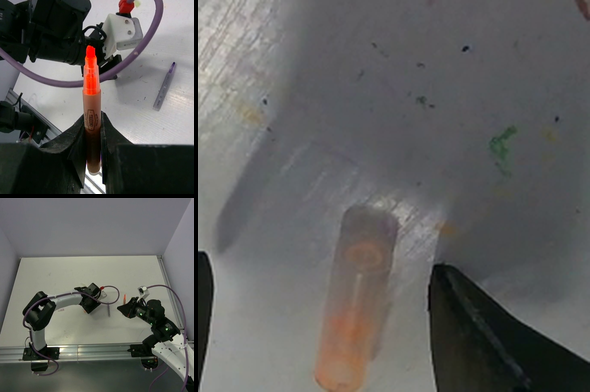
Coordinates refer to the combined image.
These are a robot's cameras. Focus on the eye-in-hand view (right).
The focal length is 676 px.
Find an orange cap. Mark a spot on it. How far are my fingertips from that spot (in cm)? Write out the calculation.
Where the fingertips would meet: pixel (320, 277), depth ≈ 14.9 cm
Orange cap: pixel (353, 301), depth ≈ 16.0 cm
Ahead = object depth − fingertip depth = 16.0 − 14.9 = 1.1 cm
Right of the fingertips ≈ 0.7 cm
Down from the fingertips ≈ 0.7 cm
Total distance = √(ahead² + right² + down²) = √(1.1² + 0.7² + 0.7²) = 1.5 cm
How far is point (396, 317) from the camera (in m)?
0.160
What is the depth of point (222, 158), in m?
0.145
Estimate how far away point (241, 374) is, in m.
0.179
